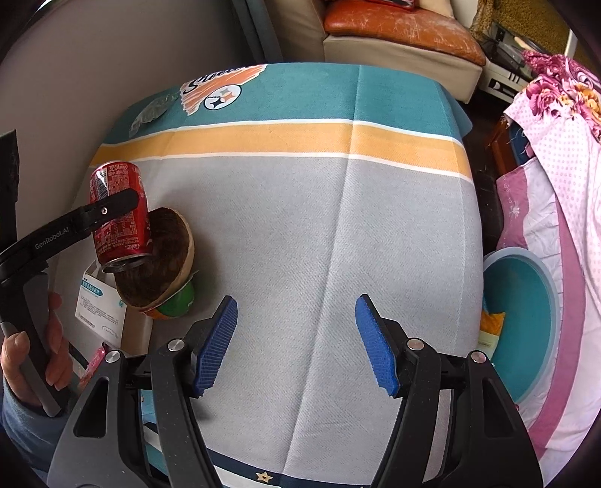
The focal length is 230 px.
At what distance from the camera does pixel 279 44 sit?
25.05 inches

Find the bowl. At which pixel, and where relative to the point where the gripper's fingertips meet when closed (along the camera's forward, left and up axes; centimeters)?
(162,259), offset (5.6, 12.4, 2.1)

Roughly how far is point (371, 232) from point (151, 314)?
0.201 metres

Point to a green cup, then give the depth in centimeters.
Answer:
(177, 304), 16.8 centimeters

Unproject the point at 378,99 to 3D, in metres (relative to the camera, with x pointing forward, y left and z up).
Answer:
(0.231, -0.100, 0.175)

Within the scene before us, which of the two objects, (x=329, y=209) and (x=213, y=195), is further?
(x=213, y=195)

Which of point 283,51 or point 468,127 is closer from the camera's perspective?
point 468,127

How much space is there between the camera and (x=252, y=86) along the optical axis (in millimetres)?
277

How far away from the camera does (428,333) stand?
150 mm

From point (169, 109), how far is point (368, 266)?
0.386 metres

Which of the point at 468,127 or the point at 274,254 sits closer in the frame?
the point at 274,254

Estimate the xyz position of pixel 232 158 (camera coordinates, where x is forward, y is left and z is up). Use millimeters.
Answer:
(236, 71, 92)

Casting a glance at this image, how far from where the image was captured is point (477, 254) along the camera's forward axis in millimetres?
160

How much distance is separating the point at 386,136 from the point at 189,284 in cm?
23.8

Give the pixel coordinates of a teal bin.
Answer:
(526, 323)

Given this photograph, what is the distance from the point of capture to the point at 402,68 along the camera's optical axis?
62.2 centimetres

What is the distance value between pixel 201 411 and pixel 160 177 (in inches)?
10.65

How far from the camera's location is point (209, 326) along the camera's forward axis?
3.45 inches

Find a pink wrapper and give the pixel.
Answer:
[94,364]

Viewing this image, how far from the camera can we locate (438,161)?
0.631 feet

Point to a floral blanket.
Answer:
[556,150]

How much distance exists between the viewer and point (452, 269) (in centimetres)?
16.1
